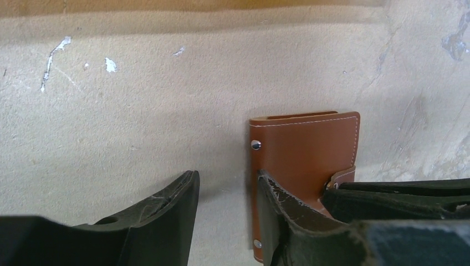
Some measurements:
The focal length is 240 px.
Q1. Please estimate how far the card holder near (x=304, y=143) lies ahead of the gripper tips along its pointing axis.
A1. 2.0 cm

